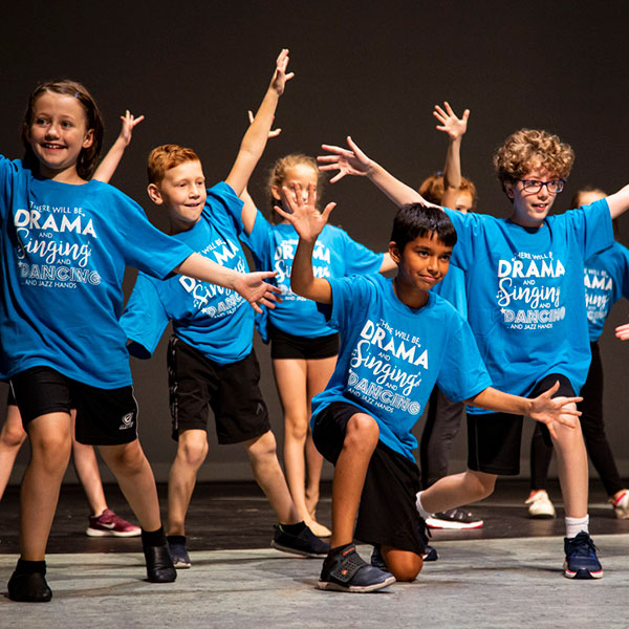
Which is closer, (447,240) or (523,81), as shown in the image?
(447,240)

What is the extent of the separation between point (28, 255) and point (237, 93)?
7.35 m

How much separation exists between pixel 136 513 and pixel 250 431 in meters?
1.01

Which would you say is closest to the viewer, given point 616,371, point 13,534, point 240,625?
point 240,625

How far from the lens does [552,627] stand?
4453 millimetres

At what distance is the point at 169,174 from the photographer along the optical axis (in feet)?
22.7

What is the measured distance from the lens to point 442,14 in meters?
12.8

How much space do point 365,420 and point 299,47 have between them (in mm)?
7366

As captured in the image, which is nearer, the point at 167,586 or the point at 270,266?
the point at 167,586

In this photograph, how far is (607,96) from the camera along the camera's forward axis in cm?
1322

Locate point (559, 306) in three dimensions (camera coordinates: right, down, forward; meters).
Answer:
(0.78, -0.02, 6.26)

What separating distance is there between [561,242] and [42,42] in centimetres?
627

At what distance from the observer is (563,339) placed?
6.29 metres

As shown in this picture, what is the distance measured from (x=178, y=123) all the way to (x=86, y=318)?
7125 millimetres

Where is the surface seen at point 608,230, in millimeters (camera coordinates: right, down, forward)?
(965, -277, 6469)

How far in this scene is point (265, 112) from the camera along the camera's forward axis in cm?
716

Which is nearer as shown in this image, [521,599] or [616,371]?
[521,599]

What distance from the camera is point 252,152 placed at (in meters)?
7.14

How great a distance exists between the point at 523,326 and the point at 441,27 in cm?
687

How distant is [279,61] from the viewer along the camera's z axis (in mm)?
7082

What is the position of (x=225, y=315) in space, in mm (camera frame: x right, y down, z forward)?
(-304, 2, 6766)

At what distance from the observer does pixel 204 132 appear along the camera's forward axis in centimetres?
1232

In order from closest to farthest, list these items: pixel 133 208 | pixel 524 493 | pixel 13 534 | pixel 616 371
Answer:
pixel 133 208, pixel 13 534, pixel 524 493, pixel 616 371
